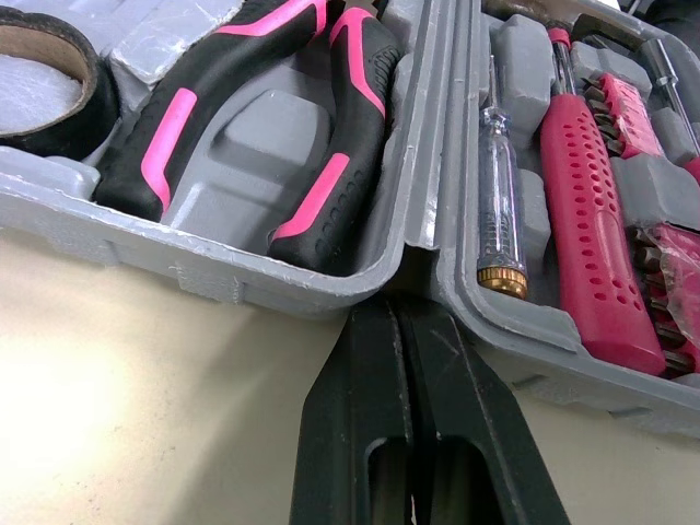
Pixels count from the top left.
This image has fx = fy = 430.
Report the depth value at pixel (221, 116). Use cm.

around 10.8 cm

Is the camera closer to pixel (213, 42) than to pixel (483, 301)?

no

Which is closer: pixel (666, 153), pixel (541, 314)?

pixel (541, 314)

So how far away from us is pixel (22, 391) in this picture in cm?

around 7.8 cm

